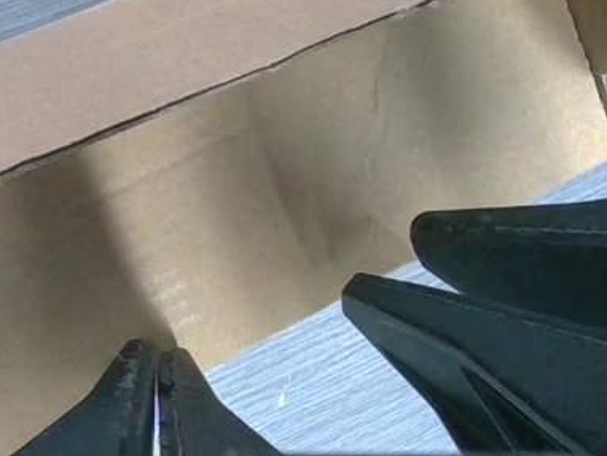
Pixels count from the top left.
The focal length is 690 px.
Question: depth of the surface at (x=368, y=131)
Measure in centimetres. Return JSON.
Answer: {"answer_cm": 16.2}

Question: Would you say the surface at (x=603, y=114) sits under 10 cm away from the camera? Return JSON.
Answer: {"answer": false}

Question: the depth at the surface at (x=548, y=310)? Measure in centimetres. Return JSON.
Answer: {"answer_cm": 13.9}

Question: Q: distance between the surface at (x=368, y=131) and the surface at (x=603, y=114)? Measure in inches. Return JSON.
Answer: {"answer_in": 2.5}

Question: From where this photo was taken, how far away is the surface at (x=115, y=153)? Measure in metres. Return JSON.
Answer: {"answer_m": 0.140}

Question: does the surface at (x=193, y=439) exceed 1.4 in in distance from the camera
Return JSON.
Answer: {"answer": true}

